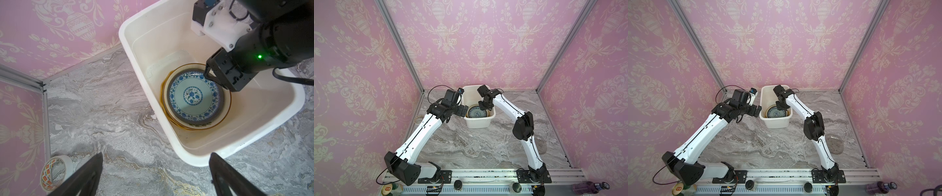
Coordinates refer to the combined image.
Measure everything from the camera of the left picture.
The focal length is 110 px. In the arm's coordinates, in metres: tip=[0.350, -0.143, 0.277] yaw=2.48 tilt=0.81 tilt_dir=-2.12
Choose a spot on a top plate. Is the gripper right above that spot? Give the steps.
Top plate: pixel (193, 96)
Going straight down, the gripper lands at: (165, 144)
Offset right in the image ≈ 0.088 m
Offset up in the image ≈ 0.120 m
Image right, in the arm's axes = (cos(yaw), sin(yaw)) = (cos(2.48), sin(2.48)) = (-0.789, 0.614)
Image up, in the arm's axes = (-sin(yaw), cos(yaw)) = (-0.614, -0.789)
Move = offset right * image right + offset up * image up = 0.088 * (-0.789, 0.614) + 0.120 * (-0.614, -0.789) = (-0.143, -0.041) m
Target = tip + move = (0.350, -0.143) + (-0.143, -0.041) = (0.207, -0.184) m
Length of the move = sqrt((-0.143)^2 + (-0.041)^2) = 0.149 m
Lined up (within 0.02 m)? 0.149 >= 0.02, so no
